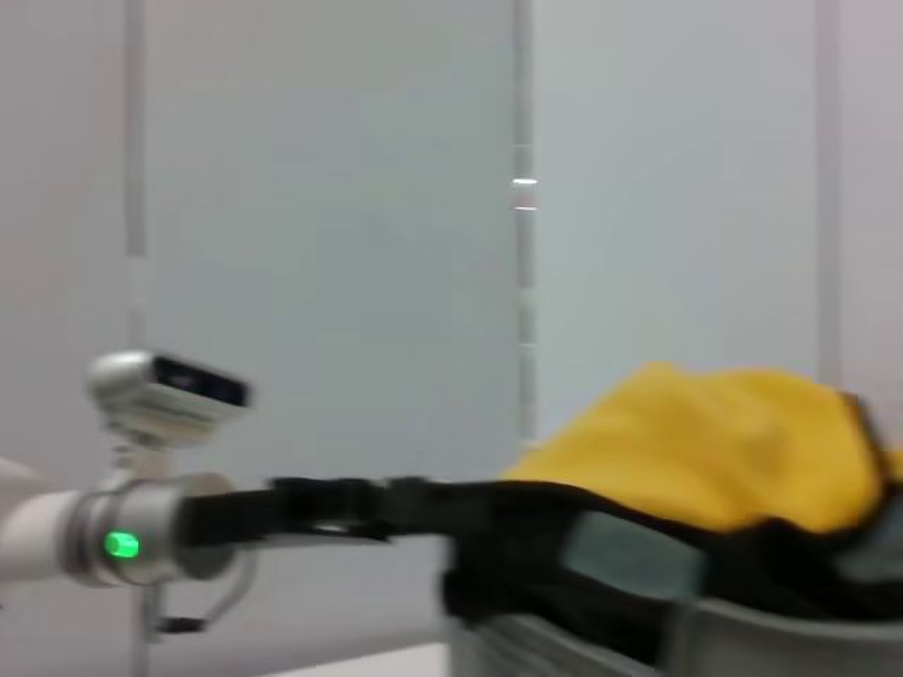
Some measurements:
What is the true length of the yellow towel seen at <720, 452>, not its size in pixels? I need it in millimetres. 181
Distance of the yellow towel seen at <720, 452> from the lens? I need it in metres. 0.481
